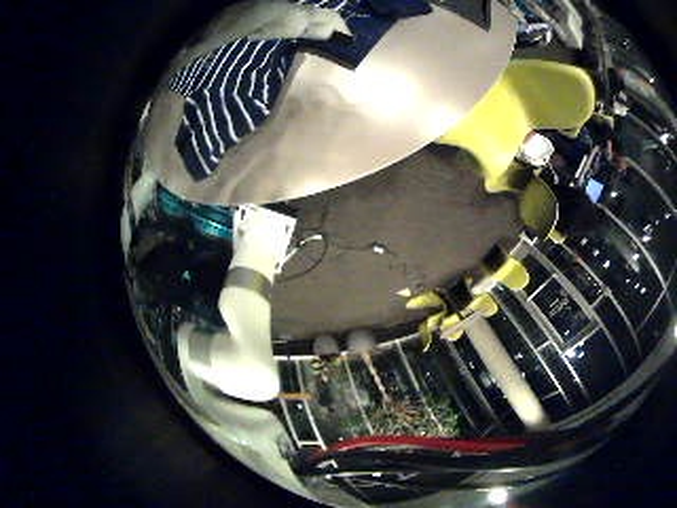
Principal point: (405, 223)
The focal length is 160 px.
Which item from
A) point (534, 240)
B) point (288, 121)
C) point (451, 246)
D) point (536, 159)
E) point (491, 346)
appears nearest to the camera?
point (288, 121)

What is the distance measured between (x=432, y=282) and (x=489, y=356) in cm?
209.4

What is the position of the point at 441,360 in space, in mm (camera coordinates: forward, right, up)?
(3662, 1022, -4011)

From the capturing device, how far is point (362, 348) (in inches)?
82.78

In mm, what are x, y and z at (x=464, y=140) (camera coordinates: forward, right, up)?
(647, 264, 377)

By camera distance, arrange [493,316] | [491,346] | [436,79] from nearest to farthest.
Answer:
[436,79], [491,346], [493,316]

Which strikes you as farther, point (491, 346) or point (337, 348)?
point (491, 346)

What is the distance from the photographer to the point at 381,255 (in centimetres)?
153.4

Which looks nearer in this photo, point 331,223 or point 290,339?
point 331,223

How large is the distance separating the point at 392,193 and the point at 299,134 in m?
1.007

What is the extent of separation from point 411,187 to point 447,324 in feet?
9.616

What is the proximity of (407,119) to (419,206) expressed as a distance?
3.720ft

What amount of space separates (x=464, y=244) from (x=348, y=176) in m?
2.003

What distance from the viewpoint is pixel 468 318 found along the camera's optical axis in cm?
198.2

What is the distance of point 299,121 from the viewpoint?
16.7 centimetres

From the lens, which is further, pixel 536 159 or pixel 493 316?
pixel 493 316

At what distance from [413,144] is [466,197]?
139.6 centimetres

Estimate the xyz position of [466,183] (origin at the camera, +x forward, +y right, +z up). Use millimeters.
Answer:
(1398, 561, 378)

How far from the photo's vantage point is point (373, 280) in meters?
1.730

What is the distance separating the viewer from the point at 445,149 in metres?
1.117

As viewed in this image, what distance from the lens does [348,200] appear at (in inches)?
42.21

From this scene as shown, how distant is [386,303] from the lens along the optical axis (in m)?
2.200

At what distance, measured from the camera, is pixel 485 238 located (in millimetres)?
2166
